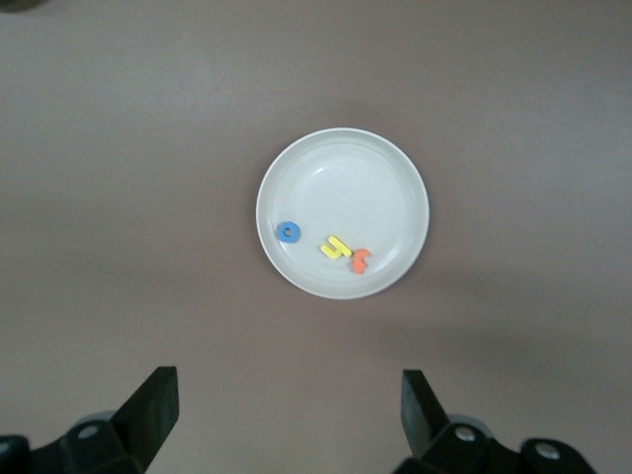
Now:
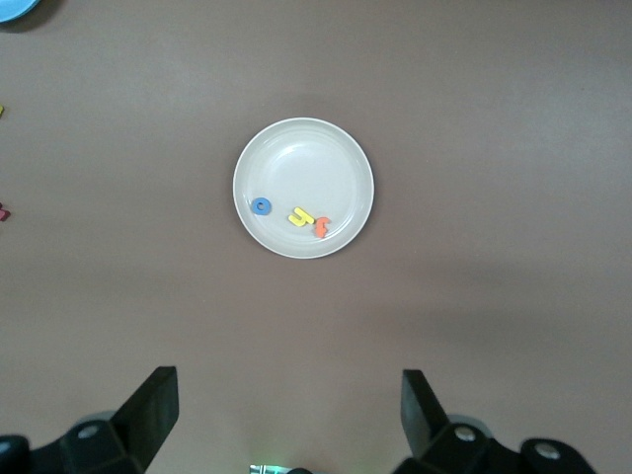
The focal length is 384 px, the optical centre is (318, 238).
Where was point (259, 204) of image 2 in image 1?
[285, 230]
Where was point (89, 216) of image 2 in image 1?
[83, 232]
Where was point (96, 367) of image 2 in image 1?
[81, 409]
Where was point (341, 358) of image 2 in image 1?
[372, 417]
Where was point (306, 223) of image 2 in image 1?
[342, 255]
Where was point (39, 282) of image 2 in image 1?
[21, 306]
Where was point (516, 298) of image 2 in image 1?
[593, 359]
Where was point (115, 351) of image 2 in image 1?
[104, 391]
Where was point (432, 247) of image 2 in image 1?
[492, 291]
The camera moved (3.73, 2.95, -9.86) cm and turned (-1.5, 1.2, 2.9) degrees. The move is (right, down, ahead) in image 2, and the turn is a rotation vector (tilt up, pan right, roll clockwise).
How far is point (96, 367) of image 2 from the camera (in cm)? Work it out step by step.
In image 1: (81, 409)
Lens distortion: small
Corrected for the turn = (81, 409) rotated by (1.5, -1.2, -2.9) degrees = (81, 411)
Disparity in y = 411 - 367 = 44 px
Pixels from centre = 411 - 238 = 173 px
Depth = (focal length * move down - pixels from centre * move ahead) / disparity = (384 * 2.95 - 173 * (-9.86)) / 44 = (1132.8 - (-1705.78)) / 44 = 2838.58 / 44 = 64.5 cm
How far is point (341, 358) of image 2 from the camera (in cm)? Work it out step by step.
In image 1: (372, 417)
Lens distortion: small
Corrected for the turn = (372, 417) rotated by (1.5, -1.2, -2.9) degrees = (372, 402)
Disparity in y = 402 - 358 = 44 px
Pixels from centre = 402 - 238 = 164 px
Depth = (focal length * move down - pixels from centre * move ahead) / disparity = (384 * 2.95 - 164 * (-9.86)) / 44 = (1132.8 - (-1617.04)) / 44 = 2749.84 / 44 = 62.5 cm
